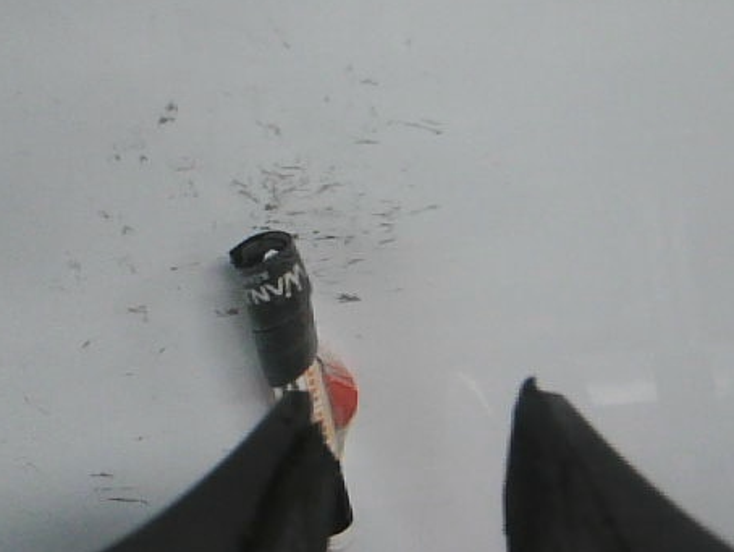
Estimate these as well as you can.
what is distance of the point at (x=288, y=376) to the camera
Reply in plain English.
Approximately 25.0 cm.
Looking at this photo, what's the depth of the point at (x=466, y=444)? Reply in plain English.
Somewhere near 30.9 cm.
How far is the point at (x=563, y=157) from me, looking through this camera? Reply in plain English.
Somewhere near 25.2 cm.
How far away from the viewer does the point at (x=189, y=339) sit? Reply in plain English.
It's 27.3 cm away.
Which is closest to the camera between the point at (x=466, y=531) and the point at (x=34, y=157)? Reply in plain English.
Looks like the point at (x=34, y=157).
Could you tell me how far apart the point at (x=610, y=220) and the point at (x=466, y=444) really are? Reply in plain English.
10.5 cm
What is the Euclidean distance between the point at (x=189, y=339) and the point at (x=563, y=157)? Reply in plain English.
13.8 cm or so.
